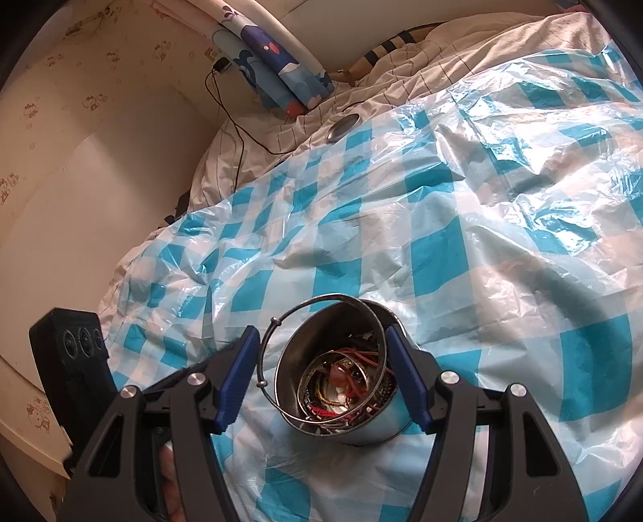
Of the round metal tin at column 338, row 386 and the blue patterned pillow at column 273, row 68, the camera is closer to the round metal tin.
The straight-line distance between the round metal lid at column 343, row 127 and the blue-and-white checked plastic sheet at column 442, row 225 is 0.453 m.
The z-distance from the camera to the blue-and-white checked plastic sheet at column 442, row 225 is 0.196 m.
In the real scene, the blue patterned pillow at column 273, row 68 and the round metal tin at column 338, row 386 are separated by 0.827 m, point to point.
